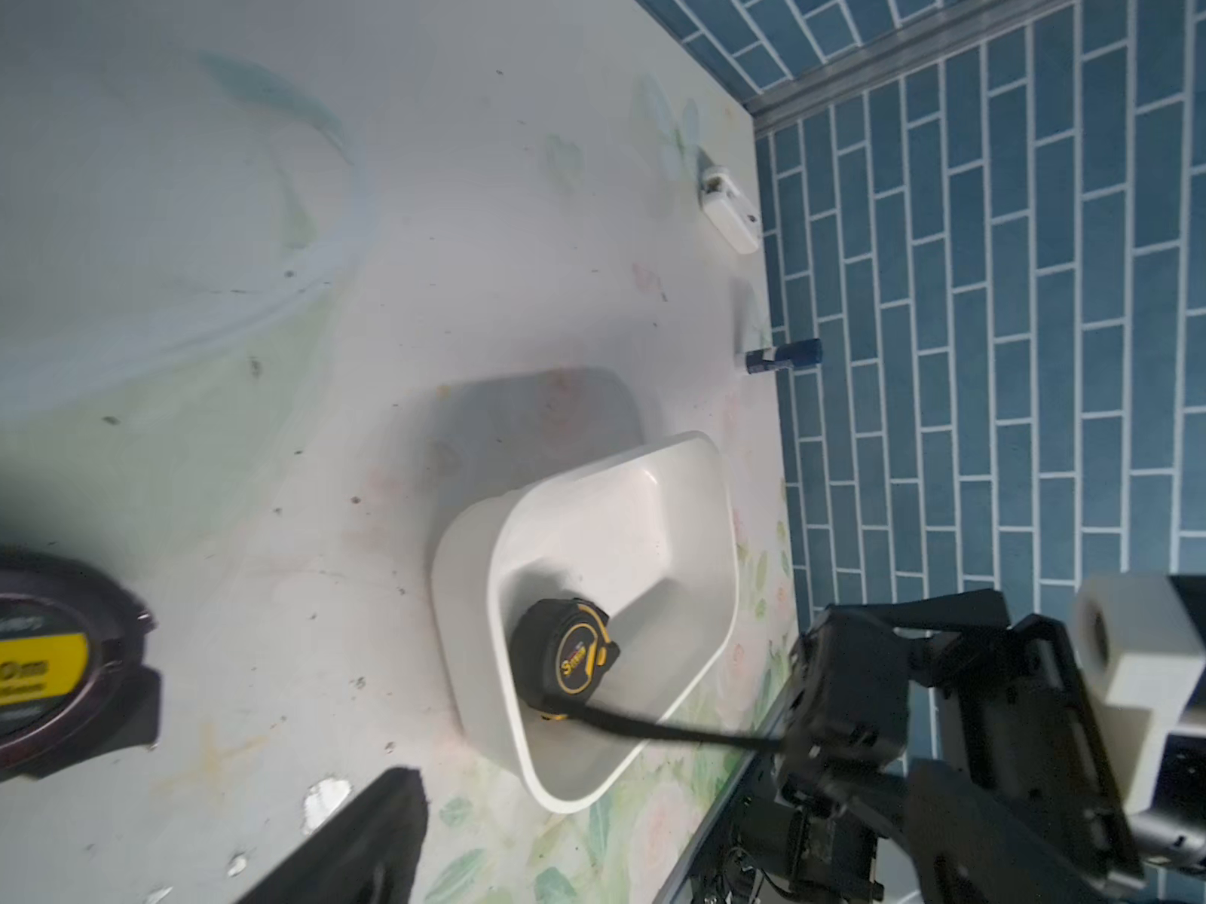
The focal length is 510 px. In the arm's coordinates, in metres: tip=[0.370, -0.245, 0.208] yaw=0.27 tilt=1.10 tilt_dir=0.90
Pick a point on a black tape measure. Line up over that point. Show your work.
Black tape measure: pixel (561, 648)
Spot straight below the gripper: (245, 649)
Error right in the picture ≈ 0.137 m
Error up in the picture ≈ -0.021 m
Picture right, in the arm's axes = (cos(yaw), sin(yaw)) = (cos(0.27), sin(0.27)) = (0.964, 0.267)
Picture up, in the arm's axes = (-sin(yaw), cos(yaw)) = (-0.267, 0.964)
Move = error right × picture right + error up × picture up = 0.137 × (0.964, 0.267) + (-0.021) × (-0.267, 0.964) = (0.138, 0.016) m
Goal = tip + move = (0.370, -0.245) + (0.138, 0.016) = (0.508, -0.229) m
Distance to move = √(0.138² + 0.016²) = 0.139 m
Already lined up (within 0.02 m)? 0.139 ≥ 0.02, so no
